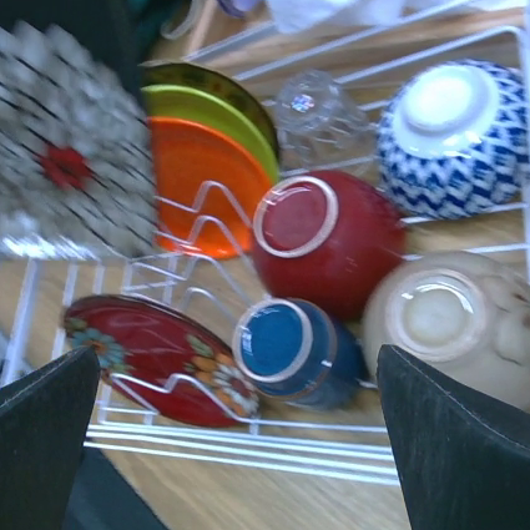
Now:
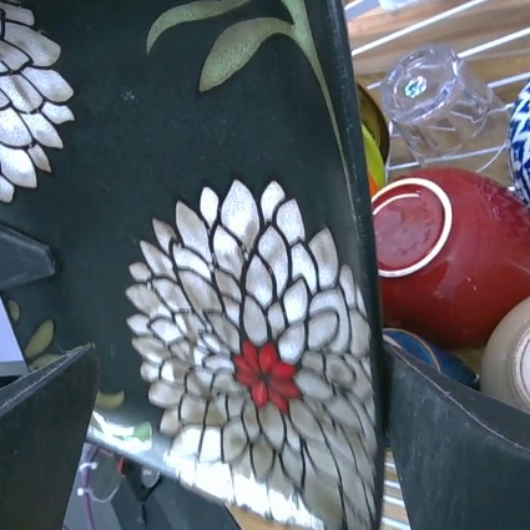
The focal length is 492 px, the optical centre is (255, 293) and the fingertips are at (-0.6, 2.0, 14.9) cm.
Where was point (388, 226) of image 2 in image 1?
[287, 215]
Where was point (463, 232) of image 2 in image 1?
[344, 221]
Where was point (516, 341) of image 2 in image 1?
[388, 300]
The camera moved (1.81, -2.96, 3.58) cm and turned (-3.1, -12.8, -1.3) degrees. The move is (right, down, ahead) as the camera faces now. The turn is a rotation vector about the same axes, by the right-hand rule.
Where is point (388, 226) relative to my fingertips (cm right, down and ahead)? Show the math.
Same point in image 1: (287, 215)
Lens distortion: small
With the camera's turn undone = (287, 215) rotated by (3.1, 12.8, 1.3) degrees = (404, 186)
Parallax in y = 186 - 226 = -40 px
Pixels from centre = 186 - 293 = -107 px
Depth = (focal length * move down - pixels from centre * move ahead) / parallax = (492 * (-2.96) - (-107) * 3.58) / (-40) = (-1456.32 - (-383.06)) / (-40) = -1073.26 / (-40) = 26.8 cm
Right of the camera = (x - centre x) * depth / focal length = (388 - 255) * 26.8 / 492 = 7.2 cm
Down from the camera = (y - centre y) * depth / focal length = (226 - 293) * 26.8 / 492 = -3.6 cm
Offset = (right, down, depth) - fingertips = (7.2, -3.6, 26.8) - (-0.6, 2.0, 14.9) = (7.8, -5.6, 11.9) cm
Between the fingers? no
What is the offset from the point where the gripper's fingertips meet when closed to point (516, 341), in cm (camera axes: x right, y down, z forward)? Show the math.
Same point in image 1: (388, 300)
Lens distortion: small
With the camera's turn undone = (388, 300) rotated by (3.1, 12.8, 1.3) degrees = (516, 277)
Parallax in y = 277 - 341 = -64 px
Pixels from centre = 277 - 293 = -16 px
Depth = (focal length * move down - pixels from centre * move ahead) / parallax = (492 * (-2.96) - (-16) * 3.58) / (-64) = (-1456.32 - (-57.28)) / (-64) = -1399.04 / (-64) = 21.9 cm
Right of the camera: about 11.8 cm
Down from the camera: about 2.2 cm
Offset = (right, down, depth) - fingertips = (11.8, 2.2, 21.9) - (-0.6, 2.0, 14.9) = (12.4, 0.2, 7.0) cm
Between the fingers? no
